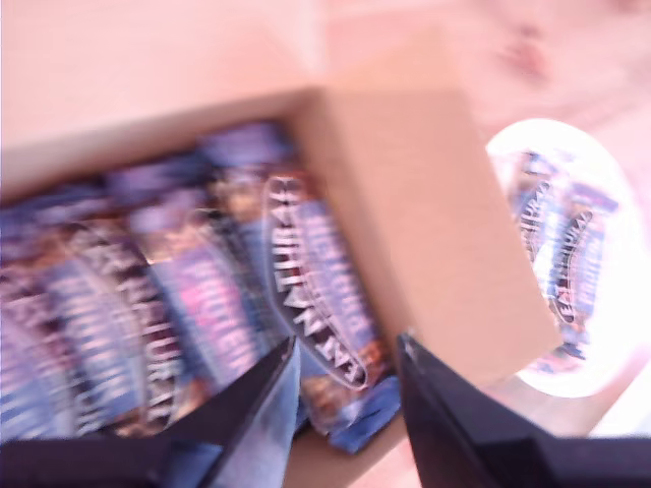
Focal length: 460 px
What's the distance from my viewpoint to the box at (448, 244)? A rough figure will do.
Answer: 18 centimetres
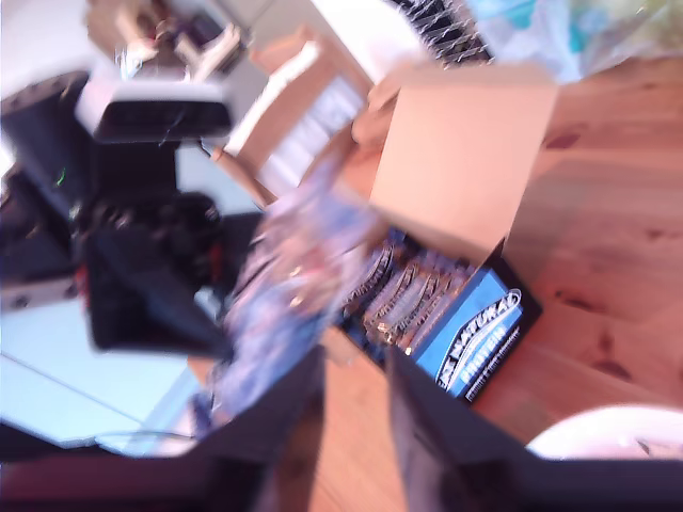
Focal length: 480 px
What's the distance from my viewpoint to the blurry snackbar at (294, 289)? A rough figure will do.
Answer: 16 centimetres
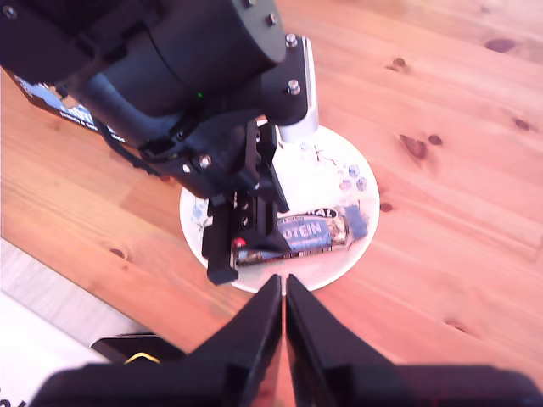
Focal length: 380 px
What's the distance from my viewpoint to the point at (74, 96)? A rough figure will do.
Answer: 19 centimetres
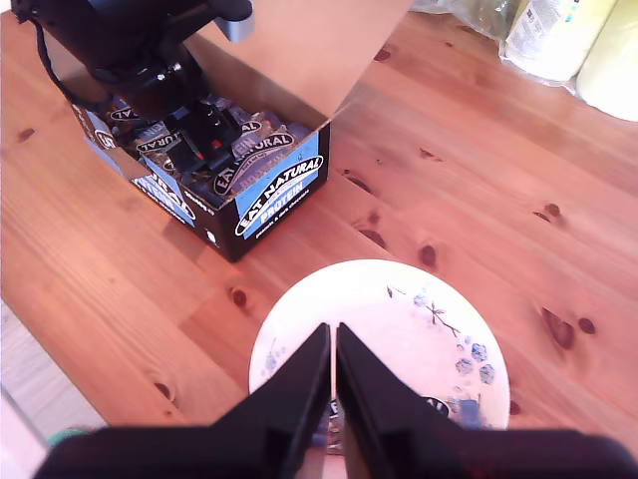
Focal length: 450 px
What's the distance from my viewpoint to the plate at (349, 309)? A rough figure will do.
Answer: 39 centimetres
